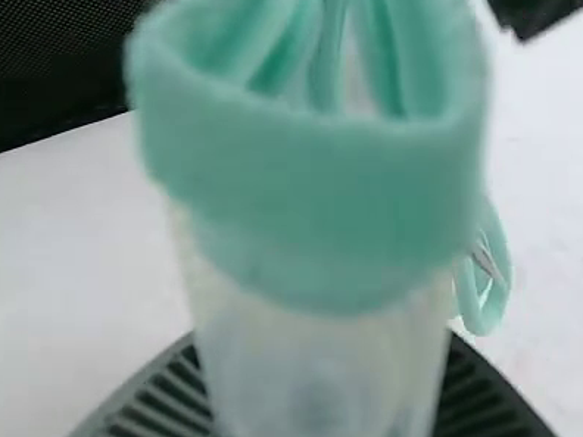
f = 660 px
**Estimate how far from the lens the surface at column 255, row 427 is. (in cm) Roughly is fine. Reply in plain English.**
The surface at column 255, row 427 has a depth from the camera of 13 cm.

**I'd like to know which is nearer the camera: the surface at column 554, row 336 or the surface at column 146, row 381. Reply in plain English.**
The nearer to the camera, of the surface at column 554, row 336 and the surface at column 146, row 381, is the surface at column 146, row 381.

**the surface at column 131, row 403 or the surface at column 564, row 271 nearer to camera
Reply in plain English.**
Weighing the surface at column 131, row 403 against the surface at column 564, row 271 for camera distance, the nearer is the surface at column 131, row 403.

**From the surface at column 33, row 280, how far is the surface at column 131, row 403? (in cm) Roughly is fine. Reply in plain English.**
distance from the surface at column 33, row 280 to the surface at column 131, row 403 is roughly 25 cm

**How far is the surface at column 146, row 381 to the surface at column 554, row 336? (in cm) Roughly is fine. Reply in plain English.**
The surface at column 146, row 381 and the surface at column 554, row 336 sit about 18 cm from each other.

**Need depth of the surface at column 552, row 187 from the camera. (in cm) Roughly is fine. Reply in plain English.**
The surface at column 552, row 187 appears at a camera distance of 31 cm.

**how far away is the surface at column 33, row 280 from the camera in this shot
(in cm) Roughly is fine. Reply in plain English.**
The distance from the camera to the surface at column 33, row 280 is 36 cm.

